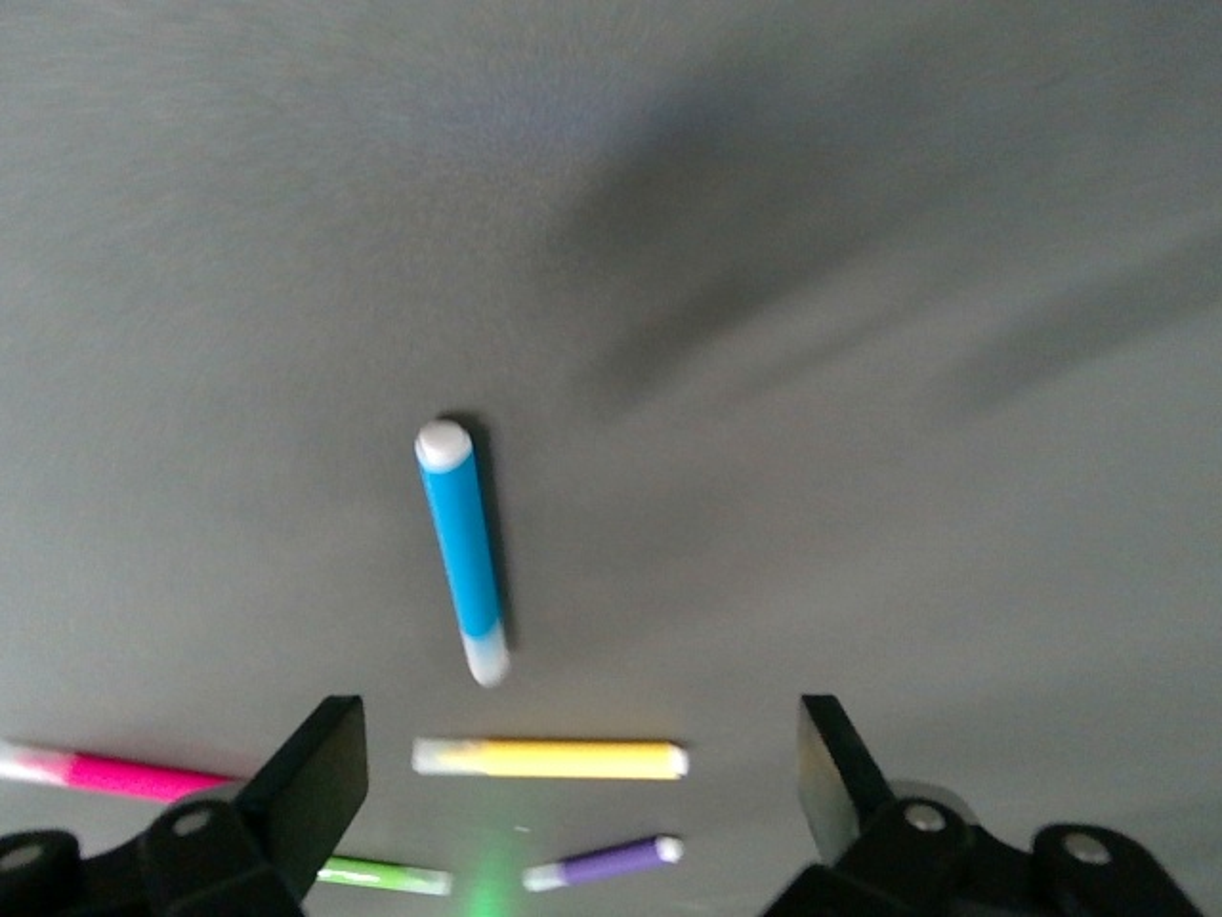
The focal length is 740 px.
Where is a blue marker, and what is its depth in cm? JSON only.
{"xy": [443, 444], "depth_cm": 19.1}
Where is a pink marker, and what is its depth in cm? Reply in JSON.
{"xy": [31, 765], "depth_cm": 37.6}
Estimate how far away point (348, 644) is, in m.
0.287
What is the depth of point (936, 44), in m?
0.127
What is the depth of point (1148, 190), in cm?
14.6
